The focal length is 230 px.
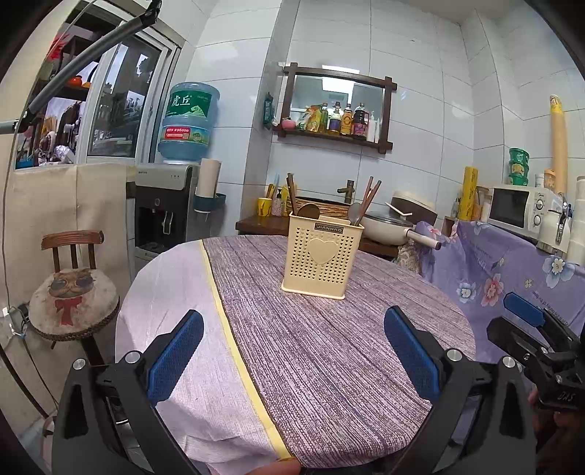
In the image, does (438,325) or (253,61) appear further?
(253,61)

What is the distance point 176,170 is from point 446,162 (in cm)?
162.0

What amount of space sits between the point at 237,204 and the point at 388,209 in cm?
94.3

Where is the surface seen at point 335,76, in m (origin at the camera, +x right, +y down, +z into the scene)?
(0.281, -1.120, 1.165)

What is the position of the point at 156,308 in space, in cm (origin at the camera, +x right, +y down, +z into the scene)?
(-21.9, 10.1, 30.0)

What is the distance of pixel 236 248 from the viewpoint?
0.651m

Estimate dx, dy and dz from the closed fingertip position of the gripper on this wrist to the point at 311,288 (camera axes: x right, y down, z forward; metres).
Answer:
(0.036, 0.051, 0.310)

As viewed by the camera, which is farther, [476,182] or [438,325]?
[476,182]

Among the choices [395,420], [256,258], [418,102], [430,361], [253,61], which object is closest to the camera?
[430,361]

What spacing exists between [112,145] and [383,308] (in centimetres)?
120.5

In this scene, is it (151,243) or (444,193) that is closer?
(151,243)

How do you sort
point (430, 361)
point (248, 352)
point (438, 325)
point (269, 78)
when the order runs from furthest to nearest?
point (269, 78)
point (438, 325)
point (248, 352)
point (430, 361)

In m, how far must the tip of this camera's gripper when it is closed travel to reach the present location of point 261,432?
0.141

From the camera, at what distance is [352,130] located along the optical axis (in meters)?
1.188

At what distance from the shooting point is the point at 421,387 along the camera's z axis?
0.203 feet

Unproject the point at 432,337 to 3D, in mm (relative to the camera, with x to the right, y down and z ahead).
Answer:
(59, 39, 75)

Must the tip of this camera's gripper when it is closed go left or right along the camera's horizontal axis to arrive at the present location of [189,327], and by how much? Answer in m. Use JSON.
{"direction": "left", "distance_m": 0.049}

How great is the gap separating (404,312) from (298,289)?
0.750 feet

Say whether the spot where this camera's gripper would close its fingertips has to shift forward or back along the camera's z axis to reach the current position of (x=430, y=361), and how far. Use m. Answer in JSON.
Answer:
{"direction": "back", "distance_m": 0.068}

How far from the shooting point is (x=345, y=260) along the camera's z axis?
0.418 m

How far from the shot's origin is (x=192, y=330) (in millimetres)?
95

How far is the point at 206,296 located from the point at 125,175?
85.5cm

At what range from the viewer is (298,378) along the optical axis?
22.9 centimetres

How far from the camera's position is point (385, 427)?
0.521ft

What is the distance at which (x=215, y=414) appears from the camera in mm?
159

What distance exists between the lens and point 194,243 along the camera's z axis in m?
0.614

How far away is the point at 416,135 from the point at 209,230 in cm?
143.1
